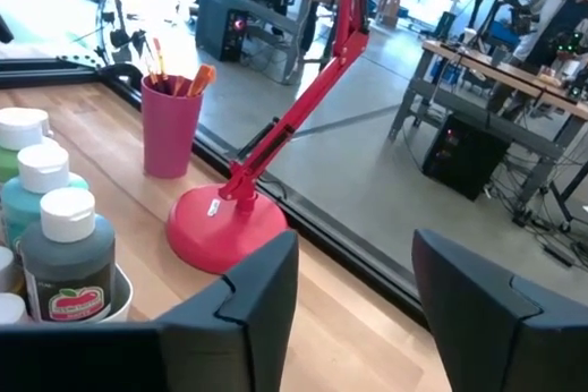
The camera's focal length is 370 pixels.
**Question:** In a depth map coloured red for near and blue for far, would the white cap located at (67, 203) be bluer than the red cup?
**Answer:** No

**Question:** Could the gripper sweep through the whole left half of the photo and hit the red cup?
**Answer:** Yes

**Question:** In a depth visualization where nearer surfaces are drawn brighter, which would appear darker, the red cup or the white cap located at (67, 203)?
**Answer:** The red cup

